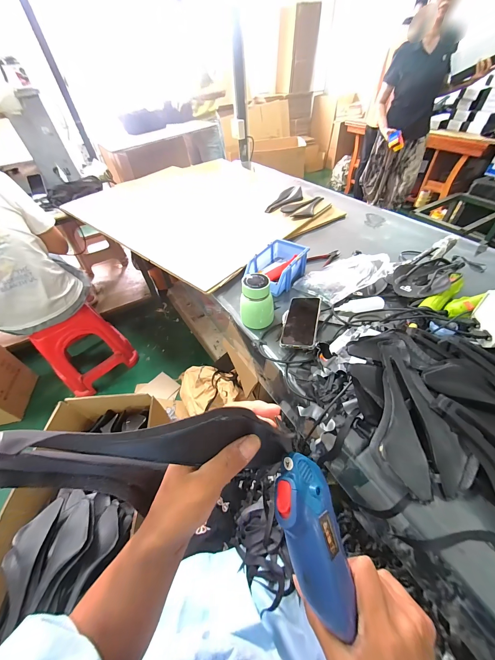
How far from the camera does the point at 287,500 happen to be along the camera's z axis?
7.61 inches

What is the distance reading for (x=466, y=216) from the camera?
2.036m

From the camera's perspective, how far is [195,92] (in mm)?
1918

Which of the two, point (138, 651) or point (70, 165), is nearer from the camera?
point (138, 651)

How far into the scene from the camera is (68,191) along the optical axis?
139.4 centimetres

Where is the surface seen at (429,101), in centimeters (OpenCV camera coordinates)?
(127.4, -159.6, 171.5)

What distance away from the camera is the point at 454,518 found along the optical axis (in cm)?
36.0

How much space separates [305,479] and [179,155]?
8.117 ft

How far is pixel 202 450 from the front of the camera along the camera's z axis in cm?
20.0

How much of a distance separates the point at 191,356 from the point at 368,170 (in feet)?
7.428

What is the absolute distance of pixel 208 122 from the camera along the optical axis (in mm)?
1987

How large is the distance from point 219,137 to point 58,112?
1.143 meters

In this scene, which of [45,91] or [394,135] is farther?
[394,135]

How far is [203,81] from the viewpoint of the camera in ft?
6.181

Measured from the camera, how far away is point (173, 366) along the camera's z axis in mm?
1605

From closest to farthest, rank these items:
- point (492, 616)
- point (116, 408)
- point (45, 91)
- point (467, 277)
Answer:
point (492, 616) < point (467, 277) < point (116, 408) < point (45, 91)

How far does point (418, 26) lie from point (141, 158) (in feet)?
6.524

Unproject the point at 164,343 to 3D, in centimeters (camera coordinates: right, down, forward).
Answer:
(-58.6, 9.7, 173.8)

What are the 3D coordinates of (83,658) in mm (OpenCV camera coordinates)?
(-125, 251, 187)

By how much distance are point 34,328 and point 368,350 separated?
1382 millimetres

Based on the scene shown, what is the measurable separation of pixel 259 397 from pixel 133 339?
1.118 m

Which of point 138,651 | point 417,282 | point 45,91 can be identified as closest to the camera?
point 138,651
